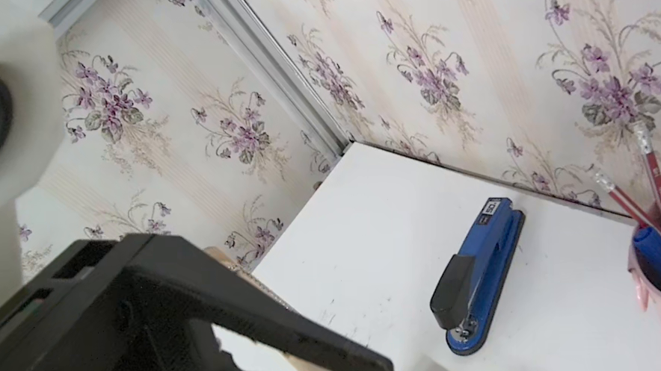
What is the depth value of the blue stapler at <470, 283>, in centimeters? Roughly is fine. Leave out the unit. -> 46
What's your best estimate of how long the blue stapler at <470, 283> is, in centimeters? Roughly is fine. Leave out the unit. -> 15
